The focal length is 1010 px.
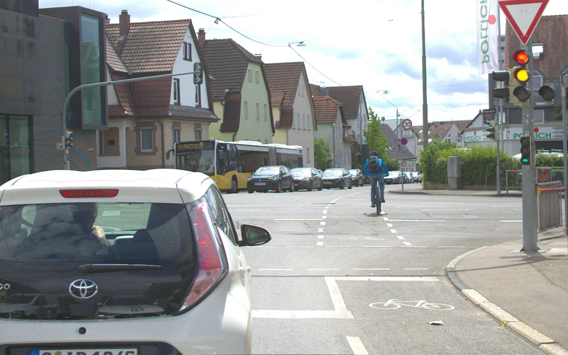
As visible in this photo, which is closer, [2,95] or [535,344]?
[535,344]

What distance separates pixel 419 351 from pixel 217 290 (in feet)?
12.4

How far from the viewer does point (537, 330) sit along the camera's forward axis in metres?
9.25

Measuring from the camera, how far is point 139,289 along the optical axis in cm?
486

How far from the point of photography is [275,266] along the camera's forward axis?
14713mm

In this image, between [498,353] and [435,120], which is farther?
[435,120]

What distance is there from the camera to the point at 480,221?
26607 mm

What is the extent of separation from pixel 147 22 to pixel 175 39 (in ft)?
10.1

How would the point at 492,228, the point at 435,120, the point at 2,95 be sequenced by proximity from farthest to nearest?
the point at 435,120 → the point at 2,95 → the point at 492,228

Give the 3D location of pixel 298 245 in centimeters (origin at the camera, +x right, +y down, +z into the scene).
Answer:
(29, 130, 1873)

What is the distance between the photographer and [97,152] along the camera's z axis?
5320cm

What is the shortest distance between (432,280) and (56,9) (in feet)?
138

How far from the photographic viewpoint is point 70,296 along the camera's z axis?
16.0ft

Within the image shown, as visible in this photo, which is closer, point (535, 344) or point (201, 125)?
point (535, 344)

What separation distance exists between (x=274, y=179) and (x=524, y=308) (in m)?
43.5

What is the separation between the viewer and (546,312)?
32.8 feet

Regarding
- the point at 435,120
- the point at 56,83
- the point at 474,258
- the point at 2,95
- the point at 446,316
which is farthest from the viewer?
the point at 435,120

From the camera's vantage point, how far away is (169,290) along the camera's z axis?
483cm

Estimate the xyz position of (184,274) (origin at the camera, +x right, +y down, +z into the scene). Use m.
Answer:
(-0.47, 0.48, 4.86)

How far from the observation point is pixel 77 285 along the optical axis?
15.8 feet

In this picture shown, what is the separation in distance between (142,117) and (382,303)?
51328mm

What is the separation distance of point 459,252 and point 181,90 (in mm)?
47022

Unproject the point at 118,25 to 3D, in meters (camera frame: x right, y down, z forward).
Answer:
(-10.76, -9.69, 66.73)
